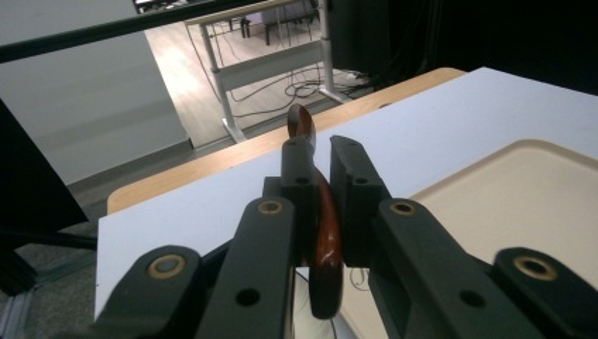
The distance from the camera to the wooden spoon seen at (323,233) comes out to 0.09m.
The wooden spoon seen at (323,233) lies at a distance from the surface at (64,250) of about 1.63m.
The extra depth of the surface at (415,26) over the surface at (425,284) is 1.70m.
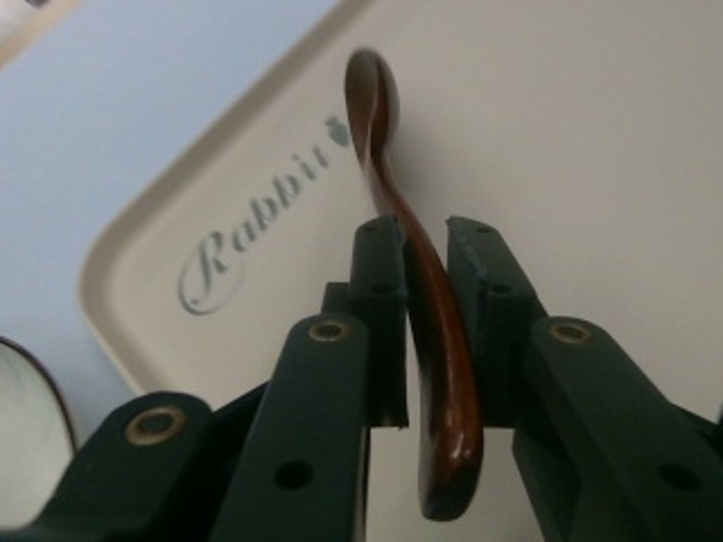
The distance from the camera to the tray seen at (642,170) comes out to 0.16m.
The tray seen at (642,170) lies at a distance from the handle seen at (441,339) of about 0.11m.
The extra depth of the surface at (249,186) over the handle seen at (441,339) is 0.12m.
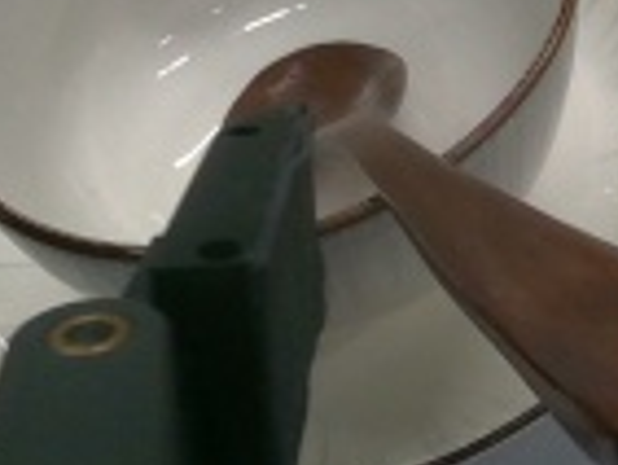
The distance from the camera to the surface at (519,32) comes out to 0.18m.
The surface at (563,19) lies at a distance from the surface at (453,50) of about 0.05m.
